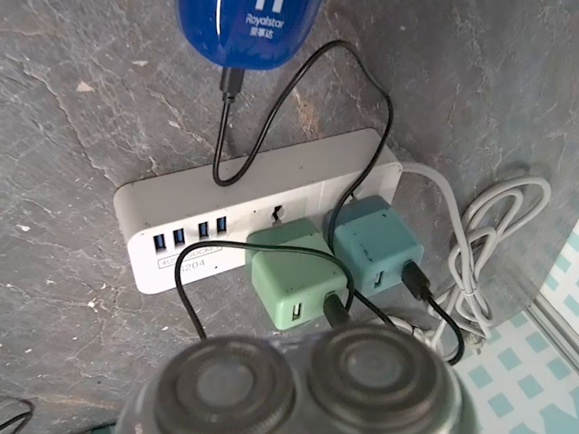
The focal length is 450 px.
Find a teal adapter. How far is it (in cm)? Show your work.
Position in the image: (375, 243)
Endpoints: (351, 203), (398, 283)
Size in the image = √((398 - 351)² + (283 - 203)²) = 93 px
Physical size ≈ 5.0 cm
Depth = focal length × physical size / size in the image = 450 × 5.0 / 93 = 24.2 cm
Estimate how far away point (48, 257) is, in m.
0.232
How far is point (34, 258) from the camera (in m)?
0.229
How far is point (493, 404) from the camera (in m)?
0.756
